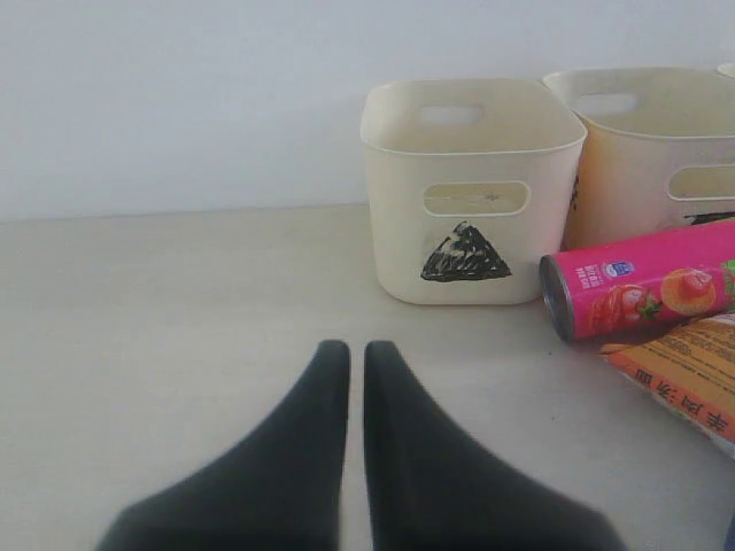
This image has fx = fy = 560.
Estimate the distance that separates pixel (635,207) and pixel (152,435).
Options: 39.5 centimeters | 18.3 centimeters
39.5 centimeters
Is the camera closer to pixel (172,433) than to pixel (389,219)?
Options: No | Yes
Yes
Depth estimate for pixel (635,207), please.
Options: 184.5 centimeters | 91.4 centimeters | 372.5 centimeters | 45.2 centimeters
45.2 centimeters
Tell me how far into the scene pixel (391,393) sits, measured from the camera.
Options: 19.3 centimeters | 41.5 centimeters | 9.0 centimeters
9.0 centimeters
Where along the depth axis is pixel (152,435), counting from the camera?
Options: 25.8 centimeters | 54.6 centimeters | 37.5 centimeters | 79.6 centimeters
37.5 centimeters
